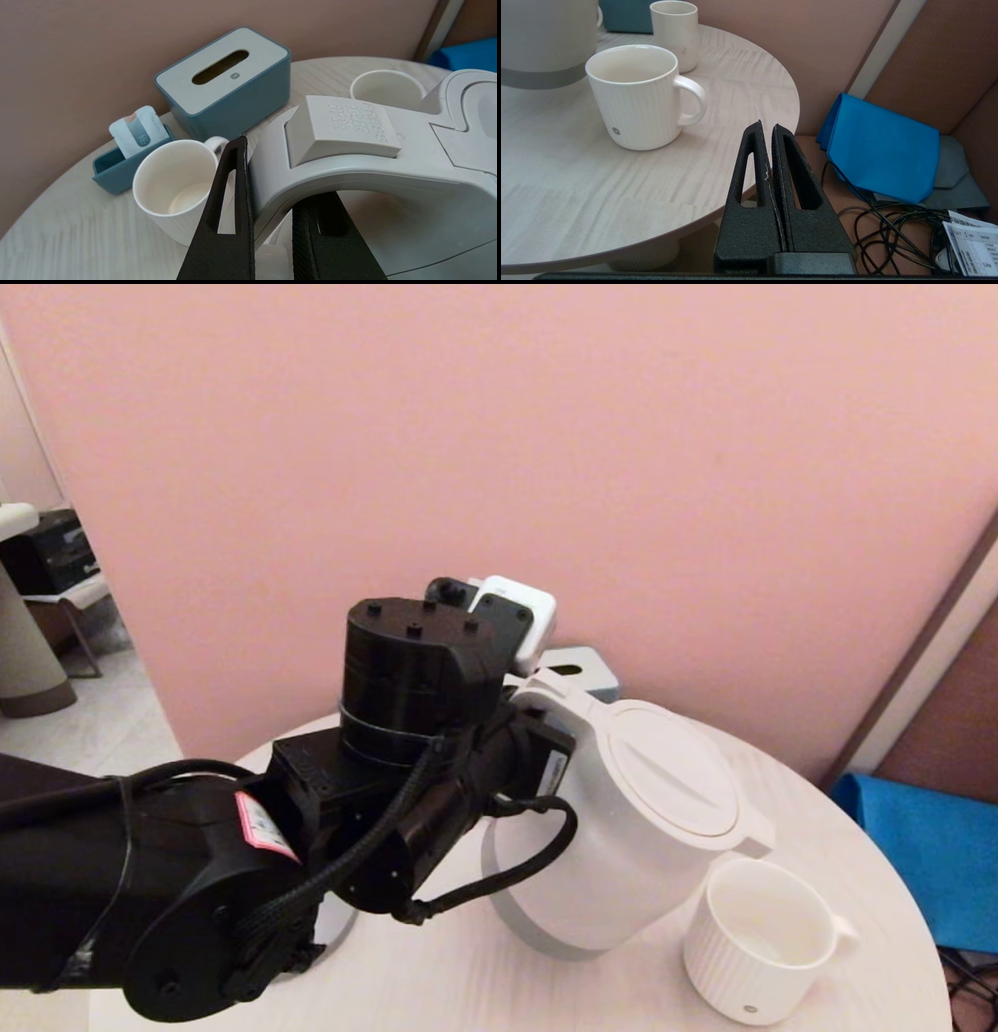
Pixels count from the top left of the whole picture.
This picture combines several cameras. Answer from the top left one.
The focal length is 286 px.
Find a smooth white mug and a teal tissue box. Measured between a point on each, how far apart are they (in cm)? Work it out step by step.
Smooth white mug: pixel (173, 189), depth ~ 35.4 cm
Teal tissue box: pixel (226, 83), depth ~ 38.3 cm
Difference across the image ~ 15.3 cm
Depth difference = 38.3 - 35.4 = 2.9 cm
Distance = sqrt(difference across the image**2 + depth difference**2) = sqrt(15.3**2 + 2.9**2) = 15.6 cm
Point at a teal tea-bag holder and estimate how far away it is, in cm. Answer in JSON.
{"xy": [116, 168], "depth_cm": 38.2}
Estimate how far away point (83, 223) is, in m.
0.400
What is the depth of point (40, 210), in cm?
42.5
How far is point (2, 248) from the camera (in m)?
0.394
